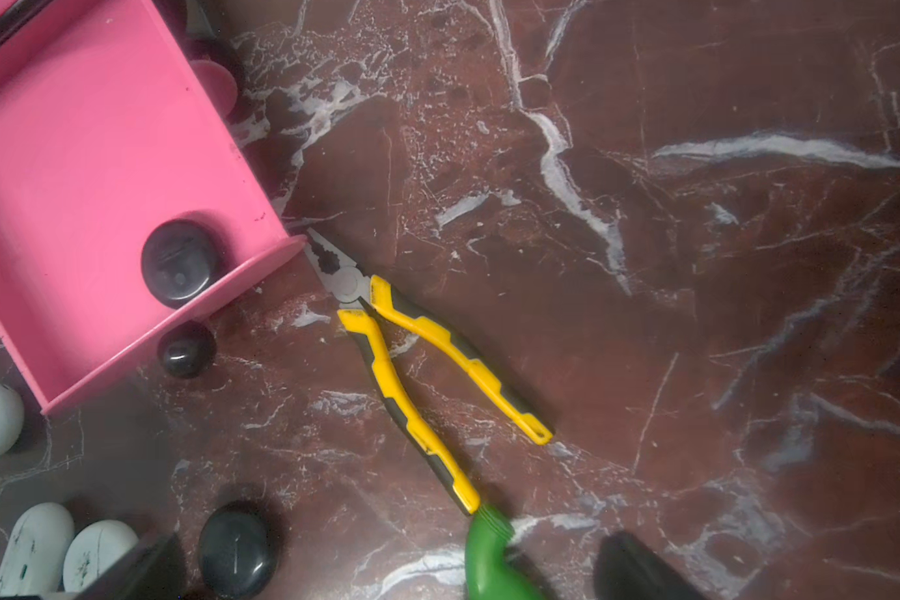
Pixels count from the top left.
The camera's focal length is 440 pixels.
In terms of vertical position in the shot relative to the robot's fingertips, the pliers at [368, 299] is further up.
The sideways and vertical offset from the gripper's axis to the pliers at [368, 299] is 0.012 meters left and 0.024 meters down.
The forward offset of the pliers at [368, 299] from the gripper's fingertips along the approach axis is 0.166 meters.
